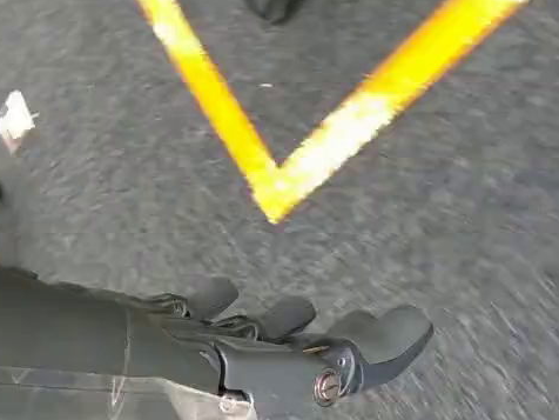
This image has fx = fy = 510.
i need the depth for the spot at pixel (534, 114)
=> About 70.4cm
Is the spot at pixel (541, 134) nearer to the camera than the spot at pixel (397, 210), or the other way round?
=> The spot at pixel (541, 134)
How far back from the lens is the spot at pixel (472, 342)?
=> About 76.7cm
Depth to the spot at pixel (498, 360), please.
=> About 74.9cm
Estimate the camera's range to the spot at pixel (465, 194).
=> About 76.1cm
Please tell me the depth of the spot at pixel (477, 300) as seen from the camera.
=> About 76.1cm
